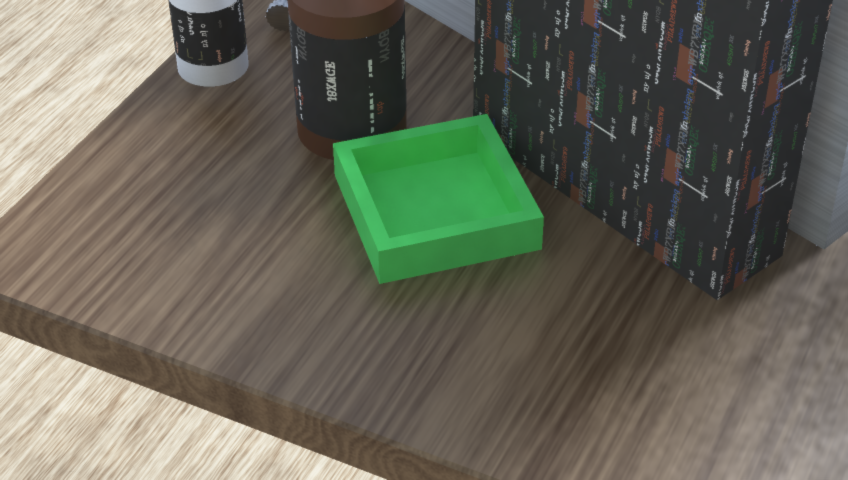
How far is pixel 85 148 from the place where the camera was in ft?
2.92

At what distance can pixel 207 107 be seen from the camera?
3.016 feet

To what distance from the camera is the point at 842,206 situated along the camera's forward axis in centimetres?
81.3

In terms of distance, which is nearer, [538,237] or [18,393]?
[538,237]

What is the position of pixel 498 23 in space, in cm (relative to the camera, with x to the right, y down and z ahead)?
(3.9, -11.5, 83.4)

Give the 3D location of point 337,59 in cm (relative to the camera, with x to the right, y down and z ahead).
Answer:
(-4.6, -9.6, 83.5)

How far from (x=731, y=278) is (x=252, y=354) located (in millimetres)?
243

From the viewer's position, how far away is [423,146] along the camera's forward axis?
86.7 cm

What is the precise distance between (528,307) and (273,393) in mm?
137

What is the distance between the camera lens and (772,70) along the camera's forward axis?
711 millimetres

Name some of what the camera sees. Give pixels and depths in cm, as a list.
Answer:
- tray [436, 198]: 85.2 cm

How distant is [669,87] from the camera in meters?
0.75

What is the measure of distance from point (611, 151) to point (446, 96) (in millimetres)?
149

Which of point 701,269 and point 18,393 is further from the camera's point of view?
point 18,393

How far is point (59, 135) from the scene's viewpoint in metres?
2.40

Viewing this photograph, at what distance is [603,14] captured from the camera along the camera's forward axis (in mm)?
764

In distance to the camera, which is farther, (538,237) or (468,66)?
(468,66)

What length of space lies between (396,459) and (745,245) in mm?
206
